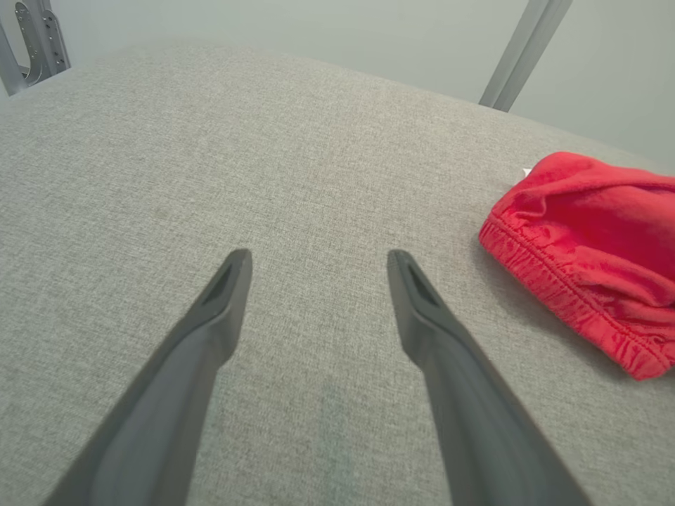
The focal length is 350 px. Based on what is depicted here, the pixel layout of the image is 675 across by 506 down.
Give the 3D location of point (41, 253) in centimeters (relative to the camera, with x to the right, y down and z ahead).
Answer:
(-14.6, 0.0, 15.4)

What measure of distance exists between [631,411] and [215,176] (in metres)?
0.253

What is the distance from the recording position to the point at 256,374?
14.5 cm

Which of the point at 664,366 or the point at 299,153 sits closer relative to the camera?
the point at 664,366

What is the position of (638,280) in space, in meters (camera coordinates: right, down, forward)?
(0.145, 0.013, 0.173)

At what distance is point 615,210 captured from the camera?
0.176 meters

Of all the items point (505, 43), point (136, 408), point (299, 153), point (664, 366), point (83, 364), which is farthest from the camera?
point (505, 43)

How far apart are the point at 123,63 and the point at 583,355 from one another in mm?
423

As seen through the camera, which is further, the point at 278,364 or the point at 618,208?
the point at 618,208

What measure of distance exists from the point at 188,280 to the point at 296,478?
0.319ft

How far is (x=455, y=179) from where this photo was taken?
0.258 metres

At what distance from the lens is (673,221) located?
0.166 meters

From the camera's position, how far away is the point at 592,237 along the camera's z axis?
0.185m

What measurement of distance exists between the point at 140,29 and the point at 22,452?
2.803ft

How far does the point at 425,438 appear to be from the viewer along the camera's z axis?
146 millimetres

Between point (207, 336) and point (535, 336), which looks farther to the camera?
point (535, 336)

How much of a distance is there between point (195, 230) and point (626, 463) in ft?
0.754

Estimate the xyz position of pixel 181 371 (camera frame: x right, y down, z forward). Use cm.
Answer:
(-3.1, 2.4, 6.7)

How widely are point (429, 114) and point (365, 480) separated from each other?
1.015 ft

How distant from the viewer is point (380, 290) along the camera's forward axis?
18.2cm

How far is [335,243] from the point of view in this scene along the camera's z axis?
0.195 m

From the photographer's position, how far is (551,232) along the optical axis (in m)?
0.187

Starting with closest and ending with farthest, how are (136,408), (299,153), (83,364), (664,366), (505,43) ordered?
(136,408), (83,364), (664,366), (299,153), (505,43)
